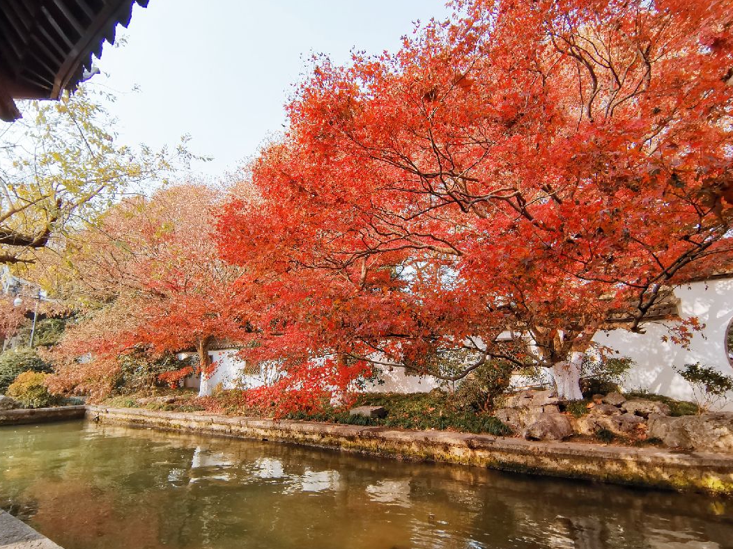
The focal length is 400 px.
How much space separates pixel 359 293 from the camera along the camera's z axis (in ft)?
34.4

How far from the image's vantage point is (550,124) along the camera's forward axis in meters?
7.66

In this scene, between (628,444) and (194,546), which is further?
(628,444)

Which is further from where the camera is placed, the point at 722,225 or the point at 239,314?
the point at 239,314

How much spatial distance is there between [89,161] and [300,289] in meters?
5.97

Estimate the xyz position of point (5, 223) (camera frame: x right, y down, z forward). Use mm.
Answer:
(-5763, -823, 6444)

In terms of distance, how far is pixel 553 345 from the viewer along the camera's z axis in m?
8.79

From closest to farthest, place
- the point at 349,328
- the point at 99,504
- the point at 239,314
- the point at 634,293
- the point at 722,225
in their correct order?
1. the point at 722,225
2. the point at 99,504
3. the point at 634,293
4. the point at 349,328
5. the point at 239,314

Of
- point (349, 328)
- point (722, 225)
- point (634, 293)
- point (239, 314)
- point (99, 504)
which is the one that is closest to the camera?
point (722, 225)

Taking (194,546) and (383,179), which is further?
(383,179)

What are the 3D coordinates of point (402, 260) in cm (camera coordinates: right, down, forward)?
(120, -46, 1347)

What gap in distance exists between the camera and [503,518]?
571cm

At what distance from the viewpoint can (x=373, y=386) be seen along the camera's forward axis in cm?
1373

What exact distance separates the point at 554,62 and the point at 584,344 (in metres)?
5.93

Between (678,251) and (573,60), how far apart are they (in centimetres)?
484

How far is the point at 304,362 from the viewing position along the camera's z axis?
1219 cm

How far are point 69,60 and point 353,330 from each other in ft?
25.8

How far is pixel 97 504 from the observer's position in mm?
6453

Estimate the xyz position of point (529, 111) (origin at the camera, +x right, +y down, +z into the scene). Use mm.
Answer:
(3066, -3074, 7608)

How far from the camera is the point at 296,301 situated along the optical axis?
11318 millimetres

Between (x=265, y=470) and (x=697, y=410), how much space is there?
913 cm

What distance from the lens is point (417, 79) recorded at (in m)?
7.05

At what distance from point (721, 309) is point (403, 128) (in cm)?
820
